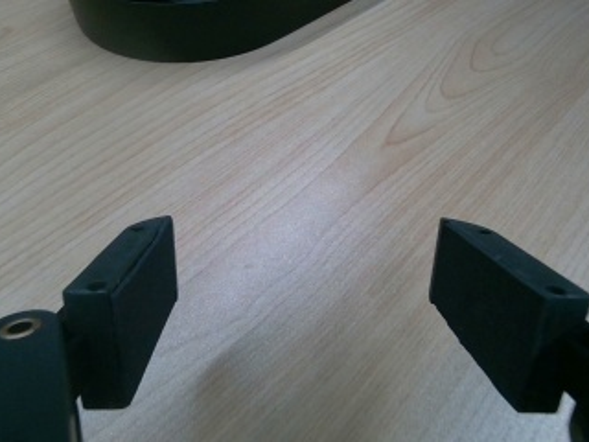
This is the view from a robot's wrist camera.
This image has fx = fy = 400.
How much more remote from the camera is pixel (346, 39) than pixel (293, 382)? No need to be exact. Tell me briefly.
Something like 11 cm.
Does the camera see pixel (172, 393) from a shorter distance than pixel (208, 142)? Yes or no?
yes
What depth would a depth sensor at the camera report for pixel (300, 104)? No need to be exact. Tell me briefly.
Looks like 19 cm.
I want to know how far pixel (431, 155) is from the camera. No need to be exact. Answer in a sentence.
The camera is 17 cm from pixel (431, 155).
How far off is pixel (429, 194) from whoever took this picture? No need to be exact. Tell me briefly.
Roughly 16 cm.
